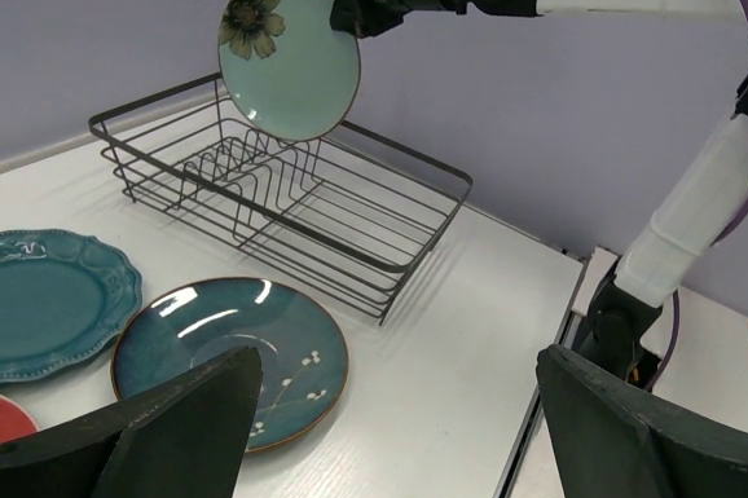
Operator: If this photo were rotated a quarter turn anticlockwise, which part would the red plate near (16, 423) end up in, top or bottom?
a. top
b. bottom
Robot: b
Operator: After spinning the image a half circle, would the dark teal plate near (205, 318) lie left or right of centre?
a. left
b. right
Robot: b
